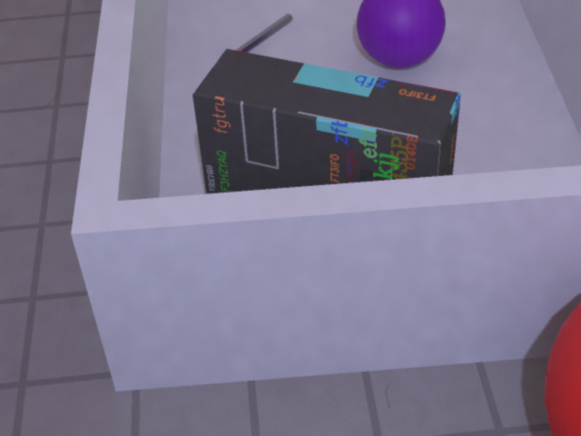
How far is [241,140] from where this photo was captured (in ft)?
1.057

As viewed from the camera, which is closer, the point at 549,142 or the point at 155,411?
the point at 155,411

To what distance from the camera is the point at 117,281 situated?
285mm

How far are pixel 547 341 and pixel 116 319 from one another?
0.464 ft

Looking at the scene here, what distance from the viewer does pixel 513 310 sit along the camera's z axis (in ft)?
1.006

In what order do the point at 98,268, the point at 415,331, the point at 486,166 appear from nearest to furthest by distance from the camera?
the point at 98,268 → the point at 415,331 → the point at 486,166

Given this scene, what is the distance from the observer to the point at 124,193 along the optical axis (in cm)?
29.4

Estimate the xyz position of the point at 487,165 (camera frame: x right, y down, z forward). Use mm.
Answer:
(80, -21, 391)

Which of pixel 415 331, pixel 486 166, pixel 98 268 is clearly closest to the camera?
pixel 98 268

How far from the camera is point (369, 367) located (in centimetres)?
32.3

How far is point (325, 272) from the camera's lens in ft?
0.946

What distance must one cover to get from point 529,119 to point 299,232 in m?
0.175

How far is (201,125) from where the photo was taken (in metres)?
0.324

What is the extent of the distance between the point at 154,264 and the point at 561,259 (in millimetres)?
122

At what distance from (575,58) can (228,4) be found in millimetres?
178

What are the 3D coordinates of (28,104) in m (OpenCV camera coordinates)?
(-0.119, -0.052, 0.438)

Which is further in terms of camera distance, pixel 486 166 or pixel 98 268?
pixel 486 166

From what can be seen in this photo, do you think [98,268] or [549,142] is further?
[549,142]

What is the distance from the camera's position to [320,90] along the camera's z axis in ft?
1.029

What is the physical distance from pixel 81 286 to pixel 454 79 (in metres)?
0.191

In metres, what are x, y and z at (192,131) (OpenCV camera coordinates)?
(-0.043, -0.037, 0.415)

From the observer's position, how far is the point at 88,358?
333 mm

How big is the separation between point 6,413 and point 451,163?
17.0 centimetres
